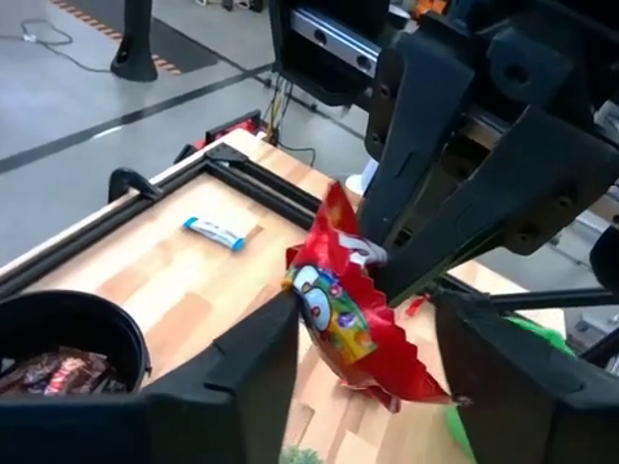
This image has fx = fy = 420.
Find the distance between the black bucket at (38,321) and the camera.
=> Relative to the camera, the black bucket at (38,321) sits at a depth of 38.6 cm.
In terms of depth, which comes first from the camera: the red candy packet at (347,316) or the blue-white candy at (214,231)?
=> Comparing the red candy packet at (347,316) with the blue-white candy at (214,231), the nearer to the camera is the red candy packet.
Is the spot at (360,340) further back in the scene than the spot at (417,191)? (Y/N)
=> N
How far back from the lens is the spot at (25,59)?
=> The spot at (25,59) lies at roughly 232.2 cm from the camera.
